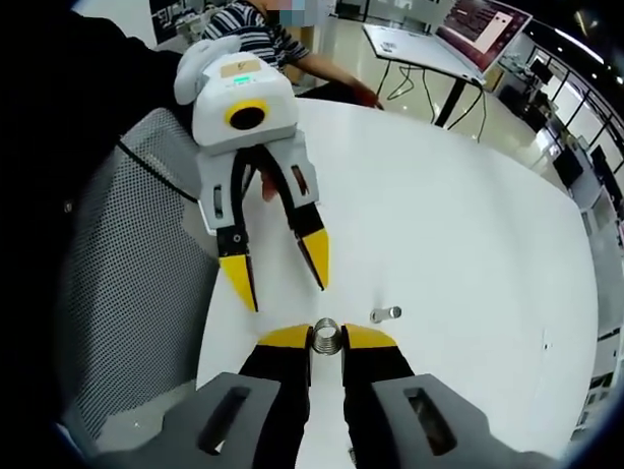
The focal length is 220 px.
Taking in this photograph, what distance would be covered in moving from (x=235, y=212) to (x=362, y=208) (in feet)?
0.603

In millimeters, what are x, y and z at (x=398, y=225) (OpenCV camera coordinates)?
(120, -13, 280)

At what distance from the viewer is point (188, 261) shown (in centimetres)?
23.8

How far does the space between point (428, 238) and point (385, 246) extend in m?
0.070

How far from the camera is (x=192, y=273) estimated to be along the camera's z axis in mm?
245

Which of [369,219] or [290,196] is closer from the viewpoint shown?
[290,196]

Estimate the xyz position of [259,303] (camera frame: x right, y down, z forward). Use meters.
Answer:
(-0.060, 0.078, 0.231)

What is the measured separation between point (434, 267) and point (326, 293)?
150 mm

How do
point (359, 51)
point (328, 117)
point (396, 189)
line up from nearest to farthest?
point (396, 189)
point (328, 117)
point (359, 51)

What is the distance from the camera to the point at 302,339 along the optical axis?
92mm

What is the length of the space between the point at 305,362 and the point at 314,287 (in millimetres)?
169

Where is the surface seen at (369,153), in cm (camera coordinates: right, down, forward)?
(9.7, -13.9, 34.0)

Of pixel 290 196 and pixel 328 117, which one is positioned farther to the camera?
pixel 328 117

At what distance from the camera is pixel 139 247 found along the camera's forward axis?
172mm

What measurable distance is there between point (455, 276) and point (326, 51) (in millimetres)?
2494

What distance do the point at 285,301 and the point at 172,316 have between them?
0.146 m

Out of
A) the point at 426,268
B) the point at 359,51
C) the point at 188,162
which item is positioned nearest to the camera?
the point at 188,162

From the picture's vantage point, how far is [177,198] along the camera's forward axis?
0.213 m

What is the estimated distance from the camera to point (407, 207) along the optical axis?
29.4 cm

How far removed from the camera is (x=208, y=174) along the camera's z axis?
0.150 m

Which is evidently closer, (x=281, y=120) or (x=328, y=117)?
(x=281, y=120)

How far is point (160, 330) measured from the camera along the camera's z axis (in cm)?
18.9

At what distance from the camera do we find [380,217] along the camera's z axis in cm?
28.5
